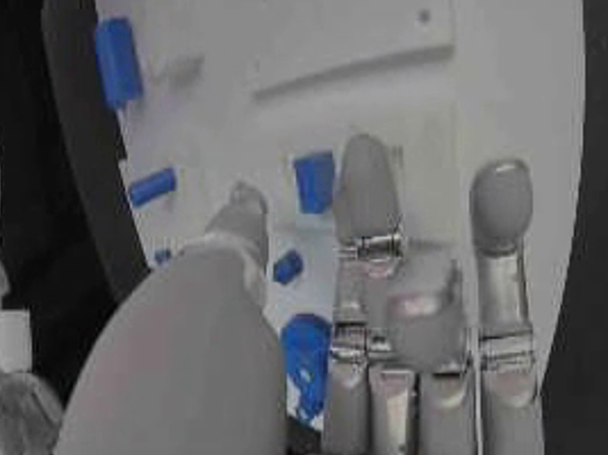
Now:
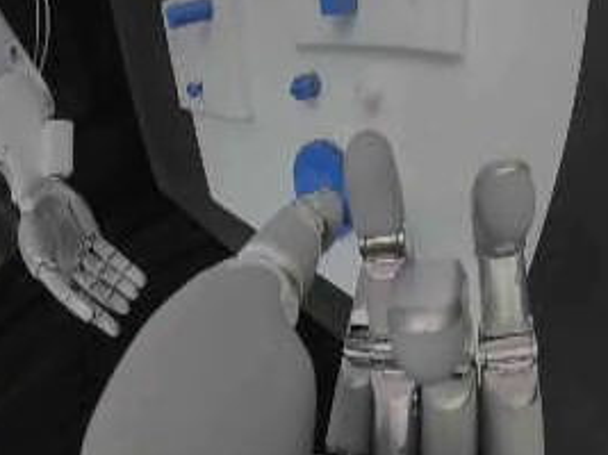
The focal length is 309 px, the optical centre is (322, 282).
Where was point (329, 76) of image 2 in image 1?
[309, 256]
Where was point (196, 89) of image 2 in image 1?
[164, 255]
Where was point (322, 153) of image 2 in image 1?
[307, 332]
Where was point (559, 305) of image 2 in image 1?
[560, 426]
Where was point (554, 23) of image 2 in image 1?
[540, 192]
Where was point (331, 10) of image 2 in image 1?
[310, 210]
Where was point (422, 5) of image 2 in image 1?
[407, 193]
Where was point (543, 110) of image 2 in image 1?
[533, 274]
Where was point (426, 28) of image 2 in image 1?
[413, 217]
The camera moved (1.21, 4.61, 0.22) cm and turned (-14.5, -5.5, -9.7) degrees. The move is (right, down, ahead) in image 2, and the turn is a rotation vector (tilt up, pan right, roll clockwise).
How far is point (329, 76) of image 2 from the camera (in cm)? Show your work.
Match in image 1: (309, 256)
Lens distortion: too large to triangulate
Depth ≈ 18.1 cm
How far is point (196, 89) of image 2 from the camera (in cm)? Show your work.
Match in image 1: (164, 255)
Lens distortion: too large to triangulate
Depth ≈ 26.6 cm
